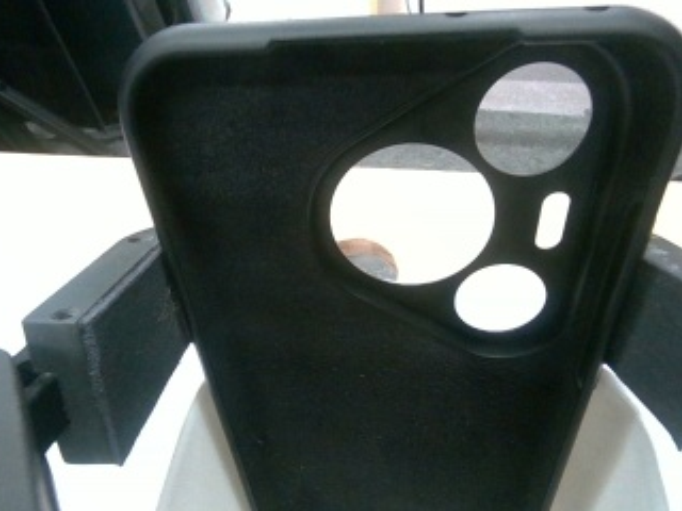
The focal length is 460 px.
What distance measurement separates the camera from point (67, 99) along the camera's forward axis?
1240mm

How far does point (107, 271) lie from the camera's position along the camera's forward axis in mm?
77

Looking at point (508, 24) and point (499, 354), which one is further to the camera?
point (499, 354)

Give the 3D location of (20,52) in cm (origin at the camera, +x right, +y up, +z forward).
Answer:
(-78.1, 49.6, 113.7)

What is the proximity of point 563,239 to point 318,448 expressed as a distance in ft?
0.219

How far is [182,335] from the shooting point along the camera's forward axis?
0.293ft

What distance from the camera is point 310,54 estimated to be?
0.064m

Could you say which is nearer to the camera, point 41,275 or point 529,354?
point 529,354

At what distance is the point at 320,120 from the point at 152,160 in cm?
2.8

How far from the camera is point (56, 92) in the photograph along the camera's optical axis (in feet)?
4.017

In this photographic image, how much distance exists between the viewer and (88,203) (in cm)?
31.7

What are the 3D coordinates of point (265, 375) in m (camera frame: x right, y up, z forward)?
(-0.015, -0.024, 0.093)

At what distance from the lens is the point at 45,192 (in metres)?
0.328

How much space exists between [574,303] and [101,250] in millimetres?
282

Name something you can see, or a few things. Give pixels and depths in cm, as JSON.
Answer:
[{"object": "phone case", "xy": [401, 265], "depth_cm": 25.7}]

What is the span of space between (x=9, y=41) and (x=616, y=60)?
1430 mm

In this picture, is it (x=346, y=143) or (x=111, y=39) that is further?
(x=111, y=39)

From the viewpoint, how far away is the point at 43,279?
0.258 m
